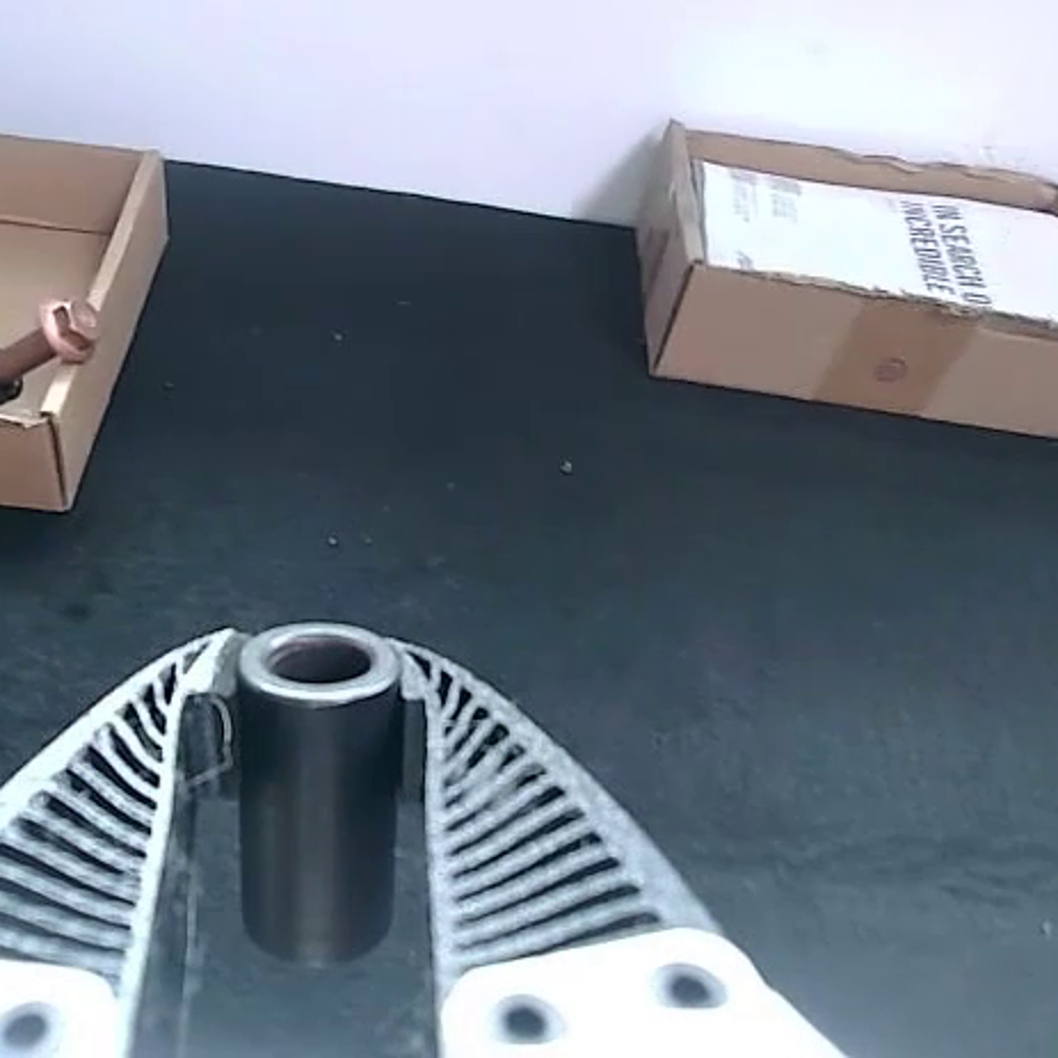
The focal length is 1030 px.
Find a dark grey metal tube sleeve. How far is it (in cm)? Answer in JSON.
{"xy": [318, 716], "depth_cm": 11.2}
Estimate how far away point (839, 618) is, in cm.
31.7
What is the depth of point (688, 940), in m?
0.080
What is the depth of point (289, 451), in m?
0.341
